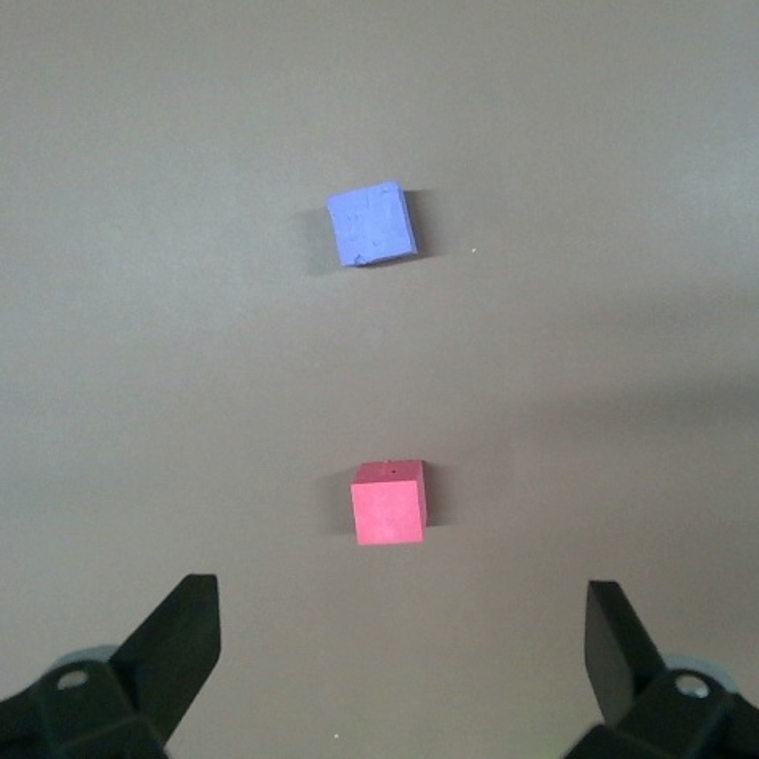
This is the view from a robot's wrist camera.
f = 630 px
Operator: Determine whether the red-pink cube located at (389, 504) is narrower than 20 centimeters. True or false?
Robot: True.
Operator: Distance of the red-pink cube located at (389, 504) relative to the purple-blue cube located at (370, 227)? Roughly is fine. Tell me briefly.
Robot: The purple-blue cube located at (370, 227) and the red-pink cube located at (389, 504) are 24 centimeters apart.
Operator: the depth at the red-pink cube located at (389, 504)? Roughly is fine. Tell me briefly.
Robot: From the lens, the red-pink cube located at (389, 504) is about 56 centimeters away.
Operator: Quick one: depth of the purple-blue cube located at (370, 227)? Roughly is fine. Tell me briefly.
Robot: The z-distance from the camera to the purple-blue cube located at (370, 227) is 52 centimeters.
